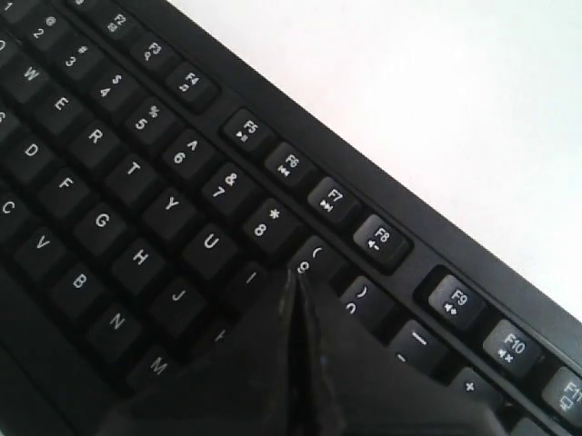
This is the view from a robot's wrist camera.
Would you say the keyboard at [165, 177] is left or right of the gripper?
Compared with the jaws, the keyboard at [165, 177] is off to the left.
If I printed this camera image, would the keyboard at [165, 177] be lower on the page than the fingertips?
No.
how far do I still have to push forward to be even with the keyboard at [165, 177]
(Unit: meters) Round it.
Ignoring sideways offset, the keyboard at [165, 177] is ahead of the fingertips along the gripper's axis by 0.05 meters.
